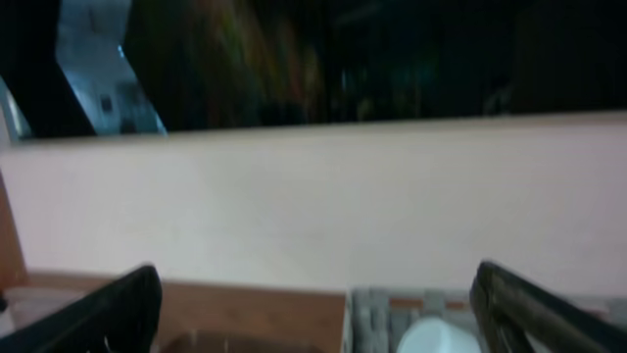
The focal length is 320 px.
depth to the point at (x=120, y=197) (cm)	83
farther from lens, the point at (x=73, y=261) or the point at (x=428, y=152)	point at (x=73, y=261)
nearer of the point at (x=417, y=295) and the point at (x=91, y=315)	point at (x=91, y=315)
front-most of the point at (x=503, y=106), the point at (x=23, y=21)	point at (x=503, y=106)
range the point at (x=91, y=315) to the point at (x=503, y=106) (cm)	69
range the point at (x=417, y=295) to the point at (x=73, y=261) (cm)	94
